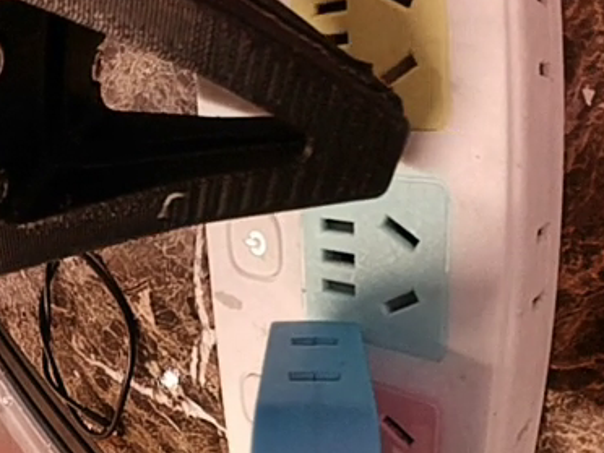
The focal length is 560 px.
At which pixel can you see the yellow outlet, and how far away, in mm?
(367, 18), 93 mm

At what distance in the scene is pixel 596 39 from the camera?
3.70 inches

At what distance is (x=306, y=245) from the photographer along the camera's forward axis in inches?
4.45

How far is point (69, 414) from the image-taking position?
0.317 meters

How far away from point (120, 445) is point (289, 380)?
0.752 ft

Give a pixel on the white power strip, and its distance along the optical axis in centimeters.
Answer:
(505, 158), 8.3 centimeters

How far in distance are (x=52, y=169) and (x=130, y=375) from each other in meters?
0.173

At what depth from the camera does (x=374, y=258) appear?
0.103 meters

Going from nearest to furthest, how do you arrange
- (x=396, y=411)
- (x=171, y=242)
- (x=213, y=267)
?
(x=396, y=411)
(x=213, y=267)
(x=171, y=242)

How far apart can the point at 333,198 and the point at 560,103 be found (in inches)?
1.96

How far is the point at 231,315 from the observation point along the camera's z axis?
0.133m

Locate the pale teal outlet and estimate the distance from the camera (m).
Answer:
[367,262], 0.104 m

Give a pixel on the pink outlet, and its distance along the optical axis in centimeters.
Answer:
(406, 442), 10.6 centimeters

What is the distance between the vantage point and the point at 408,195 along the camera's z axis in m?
0.095

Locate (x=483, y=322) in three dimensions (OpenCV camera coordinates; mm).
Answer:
(31, 16, 90)

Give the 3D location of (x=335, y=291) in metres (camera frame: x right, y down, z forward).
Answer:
(0.007, 0.013, 0.110)

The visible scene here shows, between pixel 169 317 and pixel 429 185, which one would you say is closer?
pixel 429 185

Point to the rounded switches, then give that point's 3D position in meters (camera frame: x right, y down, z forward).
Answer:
(242,241), at (-0.013, 0.003, 0.125)

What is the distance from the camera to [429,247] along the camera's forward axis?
0.095 m

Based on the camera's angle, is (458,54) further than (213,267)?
No

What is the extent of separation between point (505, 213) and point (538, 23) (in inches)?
1.31

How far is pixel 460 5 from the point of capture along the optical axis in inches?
3.22
